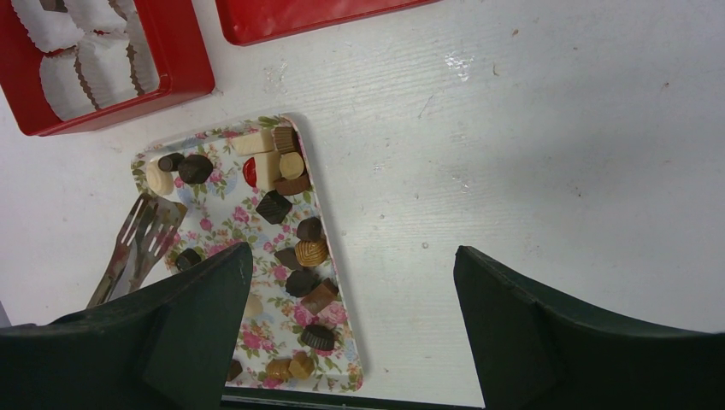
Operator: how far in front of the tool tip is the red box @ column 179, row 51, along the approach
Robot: 223 millimetres
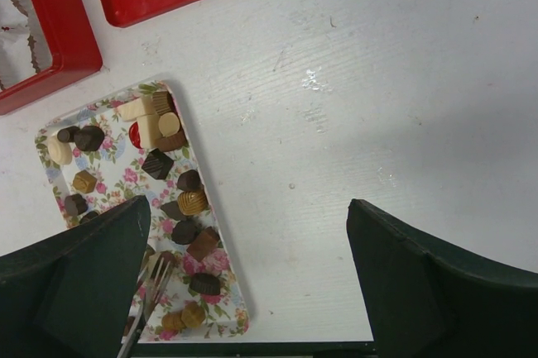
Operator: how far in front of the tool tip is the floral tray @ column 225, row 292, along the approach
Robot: 65 millimetres
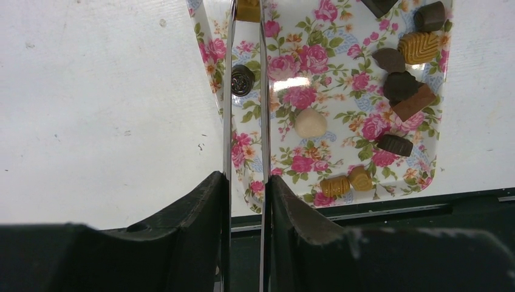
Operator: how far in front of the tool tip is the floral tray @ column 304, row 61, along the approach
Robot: 140 millimetres
